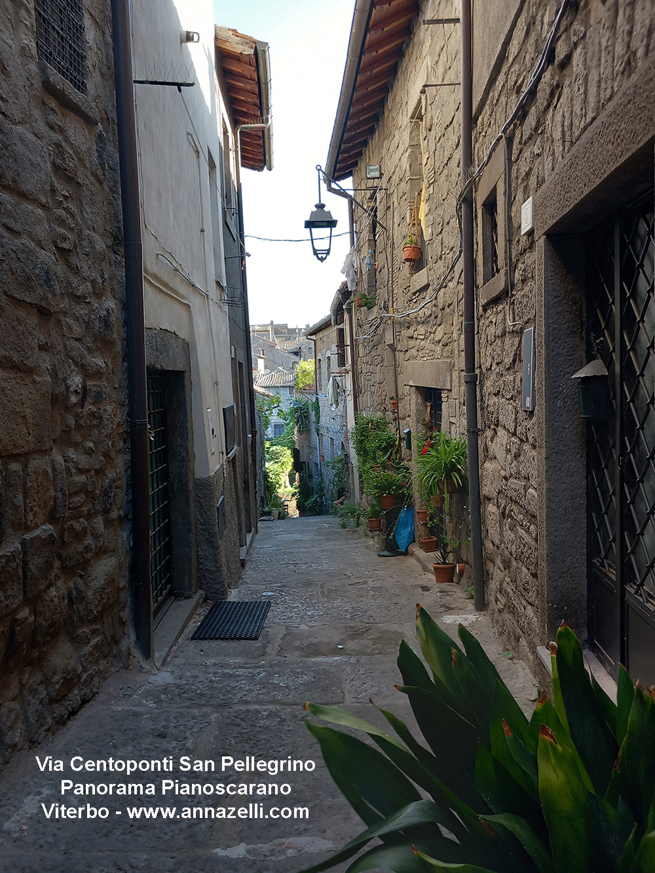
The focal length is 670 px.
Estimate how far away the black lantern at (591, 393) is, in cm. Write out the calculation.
Edges: (590, 362), (602, 420)
True size ≈ 24.1 cm
Size in the image = √((602 - 590)² + (420 - 362)²) = 59 px
Distance from the camera = focal length × true size / size in the image = 670 × 24.1 / 59 = 273.7 cm
